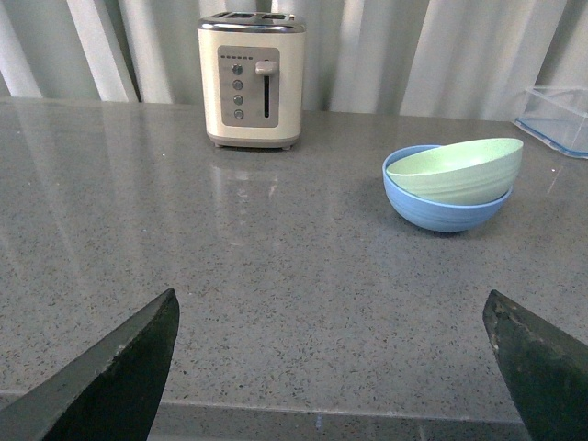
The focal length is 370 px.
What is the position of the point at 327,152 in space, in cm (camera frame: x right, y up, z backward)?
(5.5, 12.1, -60.2)

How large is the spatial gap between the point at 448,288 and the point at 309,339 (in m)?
0.143

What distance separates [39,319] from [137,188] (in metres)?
0.225

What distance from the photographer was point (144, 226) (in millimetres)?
398

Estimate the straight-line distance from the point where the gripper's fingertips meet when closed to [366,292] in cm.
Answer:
22.9

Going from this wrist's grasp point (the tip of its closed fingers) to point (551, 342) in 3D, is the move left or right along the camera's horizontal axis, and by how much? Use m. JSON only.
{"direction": "right", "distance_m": 0.046}

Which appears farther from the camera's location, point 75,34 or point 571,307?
point 75,34

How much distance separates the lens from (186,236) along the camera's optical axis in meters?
0.385

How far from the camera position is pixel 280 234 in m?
0.392

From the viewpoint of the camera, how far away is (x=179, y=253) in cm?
36.0

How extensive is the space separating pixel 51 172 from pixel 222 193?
25.2 centimetres

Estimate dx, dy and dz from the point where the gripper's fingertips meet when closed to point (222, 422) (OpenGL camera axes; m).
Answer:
(-0.053, -0.101, -0.126)

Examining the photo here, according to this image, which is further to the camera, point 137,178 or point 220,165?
point 220,165

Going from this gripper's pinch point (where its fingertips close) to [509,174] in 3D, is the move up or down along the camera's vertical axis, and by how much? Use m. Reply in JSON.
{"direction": "up", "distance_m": 0.071}

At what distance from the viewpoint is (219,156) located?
1.878ft

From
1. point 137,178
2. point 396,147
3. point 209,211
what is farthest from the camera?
point 396,147

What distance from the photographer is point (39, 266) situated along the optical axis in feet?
1.101

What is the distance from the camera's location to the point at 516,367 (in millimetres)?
87

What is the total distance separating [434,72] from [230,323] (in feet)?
2.282

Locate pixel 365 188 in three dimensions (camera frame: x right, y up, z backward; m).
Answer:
(0.096, 0.050, -0.493)

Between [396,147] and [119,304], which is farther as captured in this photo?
[396,147]

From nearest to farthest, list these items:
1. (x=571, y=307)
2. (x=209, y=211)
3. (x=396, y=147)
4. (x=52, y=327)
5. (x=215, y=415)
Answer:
1. (x=215, y=415)
2. (x=52, y=327)
3. (x=571, y=307)
4. (x=209, y=211)
5. (x=396, y=147)

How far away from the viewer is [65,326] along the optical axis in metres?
0.277

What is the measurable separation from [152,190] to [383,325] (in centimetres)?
33.3

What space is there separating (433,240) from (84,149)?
0.535 meters

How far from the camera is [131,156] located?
1.840ft

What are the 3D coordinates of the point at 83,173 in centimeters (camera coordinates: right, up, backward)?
(-29.4, 7.4, -50.8)
